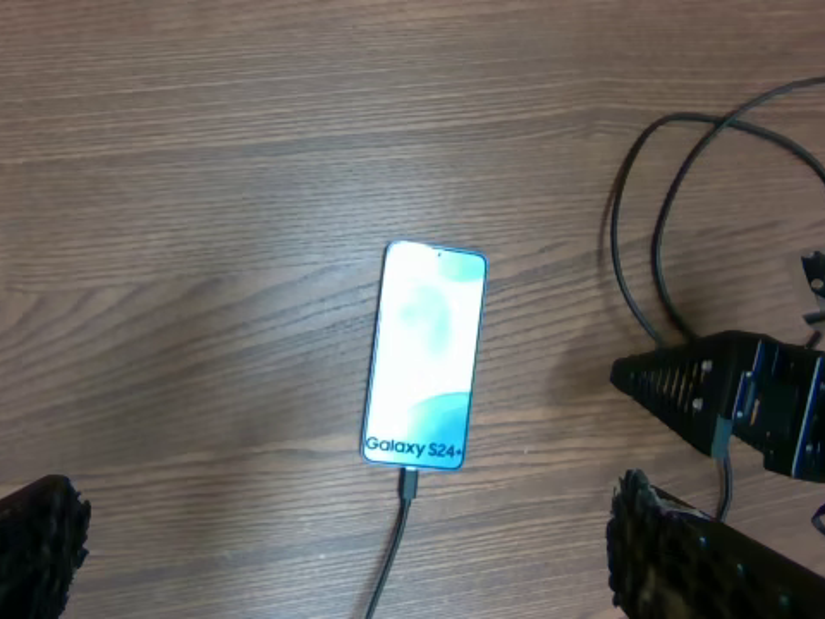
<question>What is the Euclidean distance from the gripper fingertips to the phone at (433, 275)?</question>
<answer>It measures 0.32 meters.</answer>
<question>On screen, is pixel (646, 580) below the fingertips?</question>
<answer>Yes.</answer>
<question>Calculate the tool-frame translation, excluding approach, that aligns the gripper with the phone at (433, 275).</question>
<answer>Go 0.06 meters right and 0.08 meters down.</answer>
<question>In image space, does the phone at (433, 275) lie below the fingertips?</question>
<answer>No.</answer>
